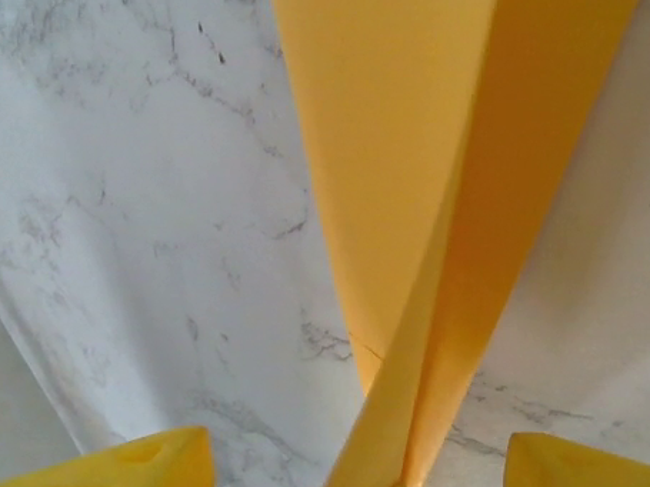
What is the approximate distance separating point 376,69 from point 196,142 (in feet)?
0.272

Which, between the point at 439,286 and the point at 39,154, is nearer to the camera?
the point at 439,286

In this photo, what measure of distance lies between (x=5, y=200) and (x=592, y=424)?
0.380 metres

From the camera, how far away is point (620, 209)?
9.2cm

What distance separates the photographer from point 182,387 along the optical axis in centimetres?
29.1

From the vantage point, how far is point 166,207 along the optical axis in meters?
0.213

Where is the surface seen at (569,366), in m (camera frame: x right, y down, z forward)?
(0.050, 0.025, 0.113)

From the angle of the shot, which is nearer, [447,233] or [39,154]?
[447,233]

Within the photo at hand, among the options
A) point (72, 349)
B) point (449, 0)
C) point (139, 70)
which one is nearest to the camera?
point (449, 0)

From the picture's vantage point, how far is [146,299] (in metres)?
0.270

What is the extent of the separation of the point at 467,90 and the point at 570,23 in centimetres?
2.2

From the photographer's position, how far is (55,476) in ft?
0.245

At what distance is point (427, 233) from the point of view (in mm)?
119

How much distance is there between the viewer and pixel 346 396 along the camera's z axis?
0.180 metres

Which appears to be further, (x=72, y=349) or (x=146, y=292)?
(x=72, y=349)

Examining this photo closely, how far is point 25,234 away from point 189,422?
176 millimetres

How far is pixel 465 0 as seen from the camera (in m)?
0.092

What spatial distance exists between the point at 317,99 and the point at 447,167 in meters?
0.037

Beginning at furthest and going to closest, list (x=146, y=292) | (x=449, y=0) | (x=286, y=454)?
(x=146, y=292) → (x=286, y=454) → (x=449, y=0)

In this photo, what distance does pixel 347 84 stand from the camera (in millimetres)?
119

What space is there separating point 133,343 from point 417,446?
22.3 centimetres

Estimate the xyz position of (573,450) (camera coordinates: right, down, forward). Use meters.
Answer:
(0.036, 0.030, 0.080)

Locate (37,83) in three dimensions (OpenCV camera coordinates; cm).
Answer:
(-12.5, -7.0, 25.1)
